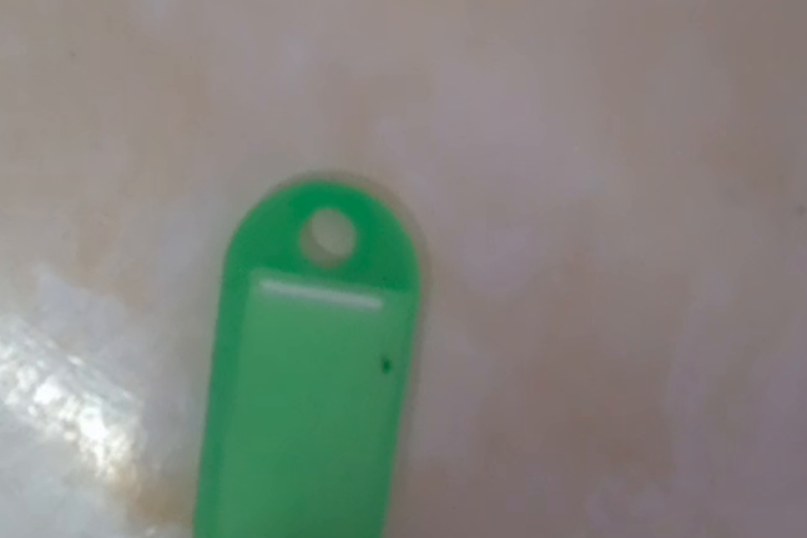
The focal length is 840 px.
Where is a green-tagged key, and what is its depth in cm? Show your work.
Position in the image: (316, 331)
Endpoints: (201, 461), (389, 484)
Span in the image = sqrt((389 - 201)**2 + (484 - 461)**2) = 189 px
Actual span ~ 2.2 cm
Distance = focal length * actual span / span in the image = 840 * 2.2 / 189 = 9.8 cm
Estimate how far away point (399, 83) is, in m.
0.091
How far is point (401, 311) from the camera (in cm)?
9.3
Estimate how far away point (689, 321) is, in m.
0.093
